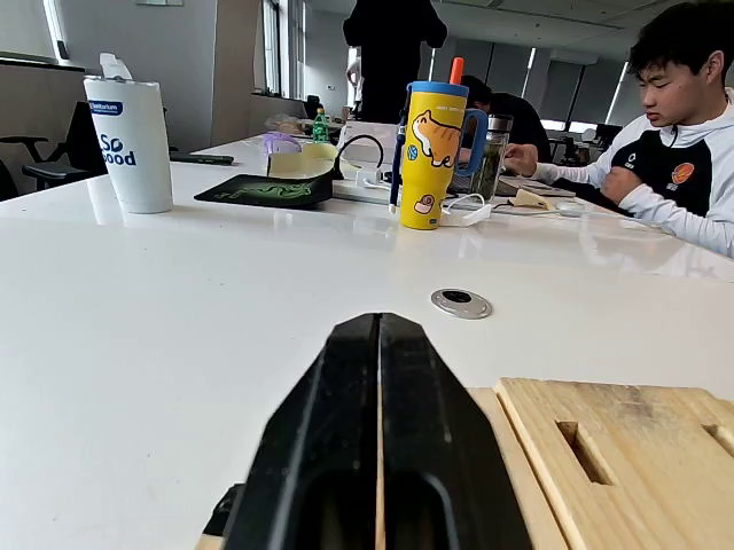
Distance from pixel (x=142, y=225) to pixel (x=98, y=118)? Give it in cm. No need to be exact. around 14 cm
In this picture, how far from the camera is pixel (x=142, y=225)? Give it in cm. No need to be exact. around 45 cm
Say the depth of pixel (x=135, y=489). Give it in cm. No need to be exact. around 15 cm
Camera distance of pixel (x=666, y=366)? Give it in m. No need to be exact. around 0.28 m
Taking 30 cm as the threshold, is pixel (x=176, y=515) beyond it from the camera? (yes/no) no
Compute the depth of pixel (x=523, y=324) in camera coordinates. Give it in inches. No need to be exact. around 12 in
